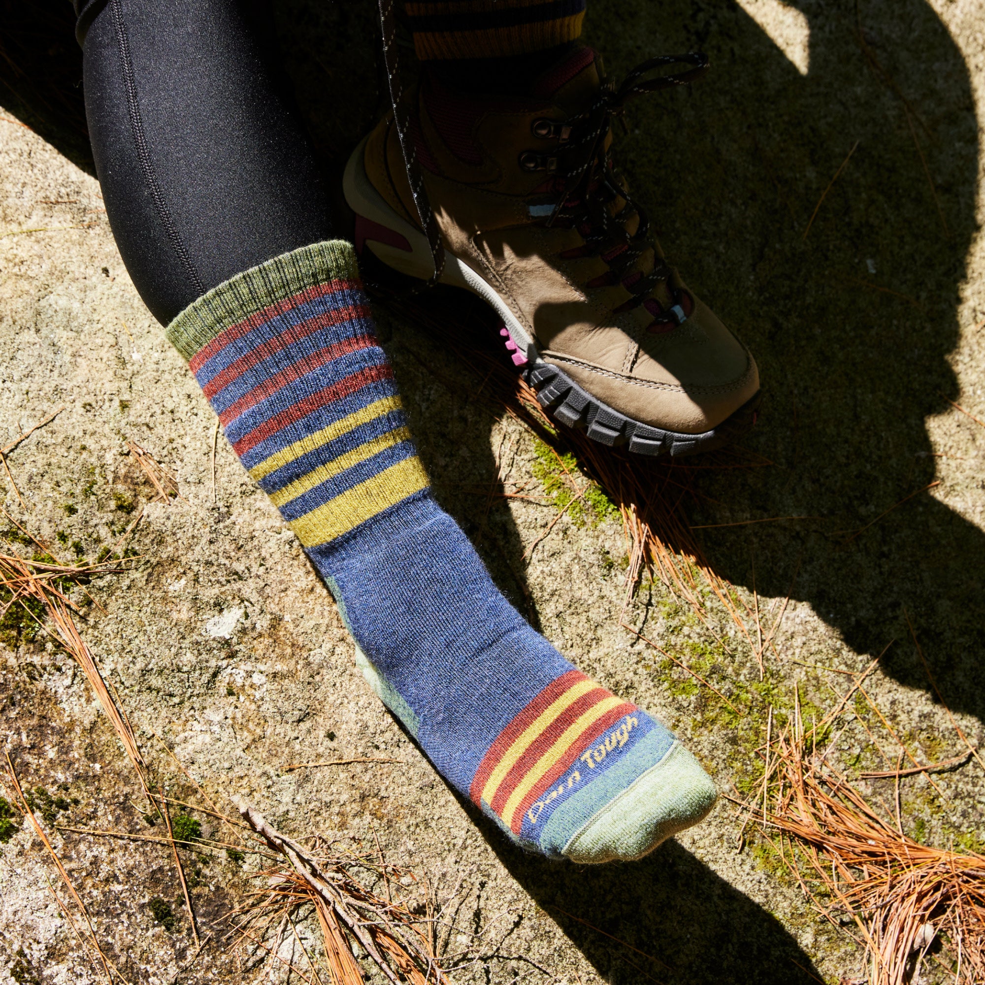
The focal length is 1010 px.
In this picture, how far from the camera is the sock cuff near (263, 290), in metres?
0.458 metres, roughly.
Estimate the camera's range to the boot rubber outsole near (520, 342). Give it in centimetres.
The depth is 59.1 centimetres.
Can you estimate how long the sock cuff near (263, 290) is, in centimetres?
9.3 centimetres, roughly.
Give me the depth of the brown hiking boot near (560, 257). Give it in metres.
Roughly 0.565 metres from the viewpoint.
